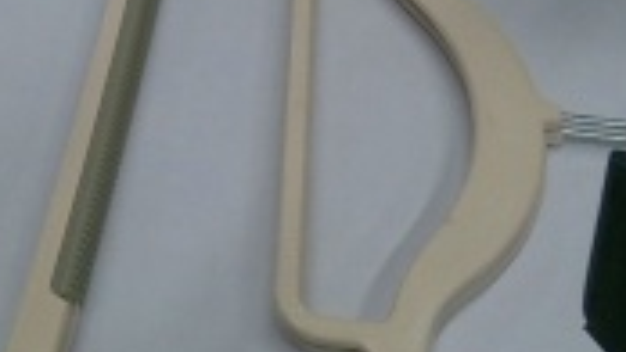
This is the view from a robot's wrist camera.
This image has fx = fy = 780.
The point at (365, 335) is at a depth of 18.4 cm.
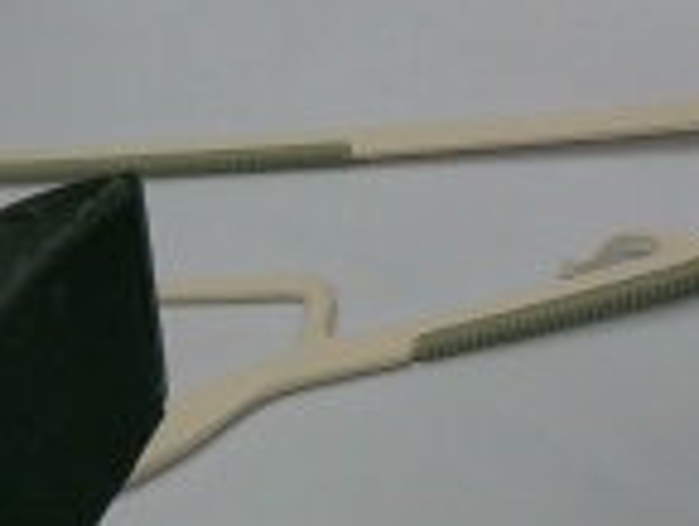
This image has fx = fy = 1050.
The point at (359, 113) is at a depth of 33.3 cm.
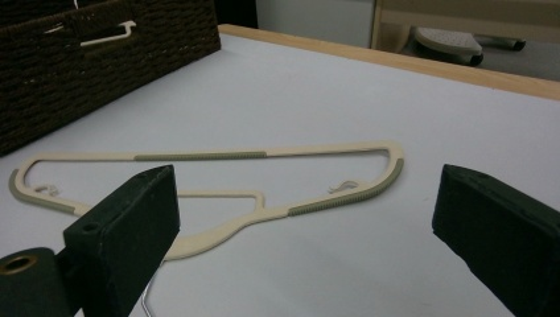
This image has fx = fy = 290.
The point at (363, 81) is at a depth of 39.8 cm.
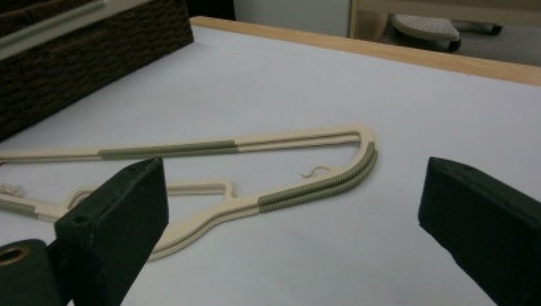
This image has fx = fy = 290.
The point at (371, 265) is at a depth of 19.5 cm.
